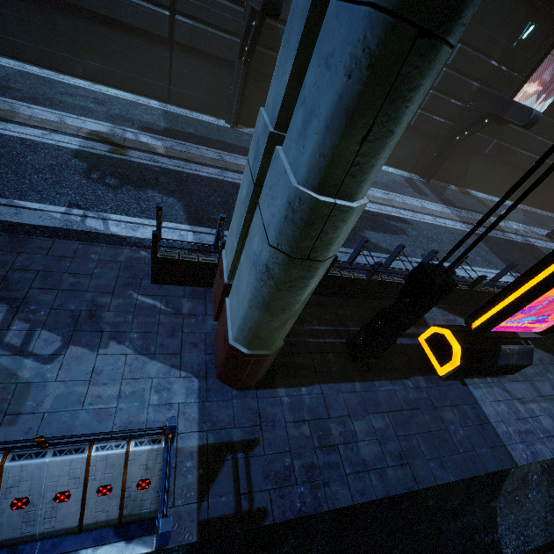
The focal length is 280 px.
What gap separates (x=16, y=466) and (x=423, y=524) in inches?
235

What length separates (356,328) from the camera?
659cm

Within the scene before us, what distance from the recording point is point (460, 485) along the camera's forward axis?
197 inches

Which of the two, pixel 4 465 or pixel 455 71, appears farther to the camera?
pixel 455 71

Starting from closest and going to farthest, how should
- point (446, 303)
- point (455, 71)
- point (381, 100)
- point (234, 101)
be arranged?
point (381, 100) → point (446, 303) → point (234, 101) → point (455, 71)

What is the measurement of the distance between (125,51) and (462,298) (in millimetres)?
15209

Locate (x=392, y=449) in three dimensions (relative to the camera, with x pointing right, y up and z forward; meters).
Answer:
(1.98, -2.99, 4.83)

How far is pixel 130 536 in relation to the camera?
3.05 metres

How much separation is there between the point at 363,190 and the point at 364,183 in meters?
0.10

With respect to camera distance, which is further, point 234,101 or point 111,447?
point 234,101

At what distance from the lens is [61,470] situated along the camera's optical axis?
288cm

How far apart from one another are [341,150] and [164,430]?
10.5 ft

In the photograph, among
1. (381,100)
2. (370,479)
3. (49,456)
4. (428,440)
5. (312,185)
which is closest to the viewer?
(381,100)

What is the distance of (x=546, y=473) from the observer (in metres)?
5.98

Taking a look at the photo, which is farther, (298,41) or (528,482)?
(528,482)

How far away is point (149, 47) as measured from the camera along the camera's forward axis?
1116 cm

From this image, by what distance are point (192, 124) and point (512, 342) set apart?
13204mm

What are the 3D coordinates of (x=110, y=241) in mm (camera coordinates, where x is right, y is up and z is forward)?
(-3584, 753, 6044)

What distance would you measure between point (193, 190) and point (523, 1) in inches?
655

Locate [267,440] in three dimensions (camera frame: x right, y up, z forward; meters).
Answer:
(-0.15, -2.51, 4.31)

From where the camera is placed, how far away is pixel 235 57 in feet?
38.4

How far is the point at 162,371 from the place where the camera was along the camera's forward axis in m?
4.53

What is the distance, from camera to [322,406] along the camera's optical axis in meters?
4.98
